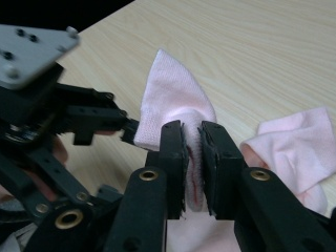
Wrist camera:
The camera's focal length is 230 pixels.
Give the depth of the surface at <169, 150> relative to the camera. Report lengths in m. 0.079 m
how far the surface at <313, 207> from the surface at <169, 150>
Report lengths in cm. 16.8 cm
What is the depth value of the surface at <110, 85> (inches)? 13.6 in
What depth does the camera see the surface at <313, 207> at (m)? 0.184 m
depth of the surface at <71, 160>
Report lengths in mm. 279 mm
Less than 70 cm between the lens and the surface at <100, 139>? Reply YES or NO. YES
